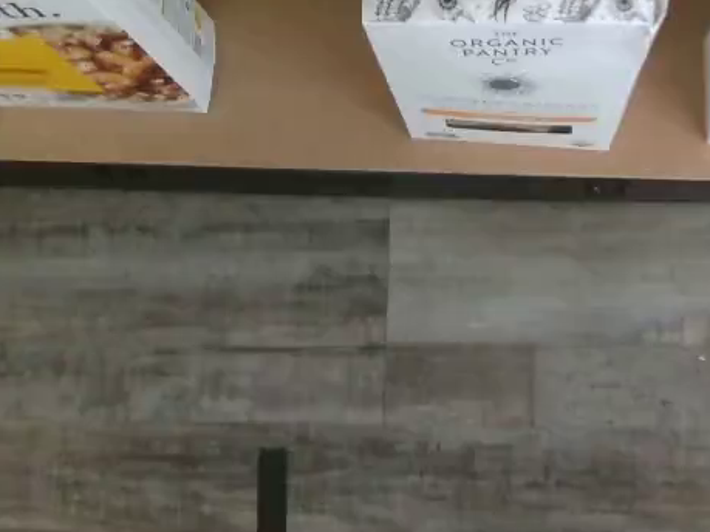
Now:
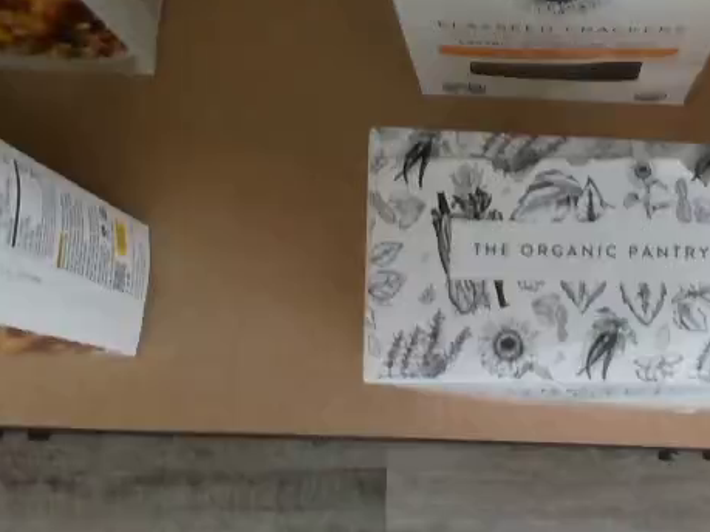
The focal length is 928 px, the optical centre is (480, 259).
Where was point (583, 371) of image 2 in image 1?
[492, 16]
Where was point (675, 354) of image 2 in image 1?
[546, 3]
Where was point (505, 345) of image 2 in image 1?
[445, 0]
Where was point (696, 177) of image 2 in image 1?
out of view
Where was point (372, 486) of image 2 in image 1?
[378, 232]
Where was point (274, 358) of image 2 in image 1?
[306, 115]
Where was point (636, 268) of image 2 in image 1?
out of view
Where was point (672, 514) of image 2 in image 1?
[602, 251]
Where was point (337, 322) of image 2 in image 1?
[351, 90]
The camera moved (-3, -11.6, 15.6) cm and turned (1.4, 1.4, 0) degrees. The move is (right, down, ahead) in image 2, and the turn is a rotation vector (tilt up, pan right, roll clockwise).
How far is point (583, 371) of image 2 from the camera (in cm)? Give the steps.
Match in image 1: (492, 16)
Lens distortion: small
With the camera's turn undone = (492, 16) rotated by (-1.4, -1.4, 0) degrees = (469, 40)
Disparity in y = 40 - 371 = -331 px
Pixels from centre = 40 - 259 = -219 px
Depth = (focal length × move down - pixels from centre × move ahead) / disparity = (928 × (-11.6) - (-219) × 15.6) / (-331) = (-10764.8 - (-3416.4)) / (-331) = -7348.4 / (-331) = 22.2 cm
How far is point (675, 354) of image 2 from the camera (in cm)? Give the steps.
Match in image 1: (546, 3)
Lens distortion: small
With the camera's turn undone = (546, 3) rotated by (-1.4, -1.4, 0) degrees = (523, 28)
Disparity in y = 28 - 354 = -326 px
Pixels from centre = 28 - 259 = -231 px
Depth = (focal length × move down - pixels from centre × move ahead) / disparity = (928 × (-11.6) - (-231) × 15.6) / (-326) = (-10764.8 - (-3603.6)) / (-326) = -7161.2 / (-326) = 22.0 cm
